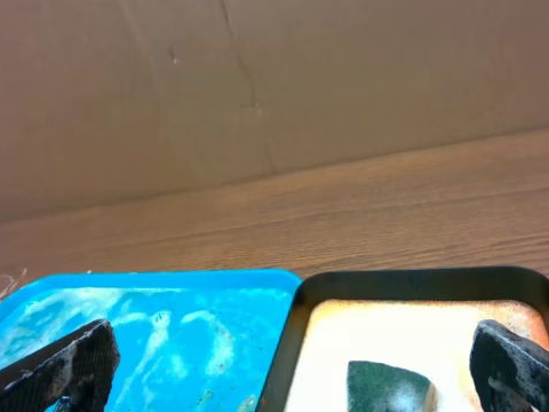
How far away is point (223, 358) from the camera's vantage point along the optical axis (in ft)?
1.047

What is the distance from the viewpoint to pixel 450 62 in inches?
19.95

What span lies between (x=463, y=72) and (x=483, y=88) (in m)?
0.038

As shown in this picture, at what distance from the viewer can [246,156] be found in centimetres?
64.6

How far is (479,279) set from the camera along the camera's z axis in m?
0.275

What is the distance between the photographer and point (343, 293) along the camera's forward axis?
31.7cm

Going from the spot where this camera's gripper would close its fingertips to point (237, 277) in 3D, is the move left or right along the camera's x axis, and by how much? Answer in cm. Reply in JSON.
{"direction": "left", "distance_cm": 4.4}

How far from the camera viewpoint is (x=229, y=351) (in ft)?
1.063

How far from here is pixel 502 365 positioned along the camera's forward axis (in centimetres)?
7.9

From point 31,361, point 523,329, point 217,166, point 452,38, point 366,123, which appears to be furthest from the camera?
point 217,166

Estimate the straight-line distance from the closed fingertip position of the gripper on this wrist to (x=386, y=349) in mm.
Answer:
209

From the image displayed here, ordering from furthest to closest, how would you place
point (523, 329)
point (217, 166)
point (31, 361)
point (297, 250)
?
1. point (217, 166)
2. point (297, 250)
3. point (523, 329)
4. point (31, 361)

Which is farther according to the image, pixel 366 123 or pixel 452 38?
pixel 366 123

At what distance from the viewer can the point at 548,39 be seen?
46.8 cm

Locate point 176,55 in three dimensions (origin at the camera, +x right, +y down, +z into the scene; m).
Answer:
(-0.149, -0.231, 0.574)

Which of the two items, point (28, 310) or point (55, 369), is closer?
point (55, 369)

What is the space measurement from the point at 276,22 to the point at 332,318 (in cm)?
41.6

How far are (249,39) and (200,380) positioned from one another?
45.3 centimetres

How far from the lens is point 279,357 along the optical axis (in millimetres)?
268

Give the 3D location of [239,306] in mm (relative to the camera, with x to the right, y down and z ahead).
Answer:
(-34, 100, 373)

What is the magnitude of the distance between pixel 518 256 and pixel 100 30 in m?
0.632

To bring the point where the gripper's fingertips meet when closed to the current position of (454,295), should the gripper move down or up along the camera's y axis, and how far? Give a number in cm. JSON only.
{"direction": "down", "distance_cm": 3.6}

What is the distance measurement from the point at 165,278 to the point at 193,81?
1.047 ft

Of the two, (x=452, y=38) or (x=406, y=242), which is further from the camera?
(x=452, y=38)

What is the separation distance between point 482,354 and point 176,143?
0.630m

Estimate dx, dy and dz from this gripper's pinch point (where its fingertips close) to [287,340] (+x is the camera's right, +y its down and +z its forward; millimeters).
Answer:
(6, 68, 189)

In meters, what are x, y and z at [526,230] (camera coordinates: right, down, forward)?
(0.248, 0.024, 0.351)
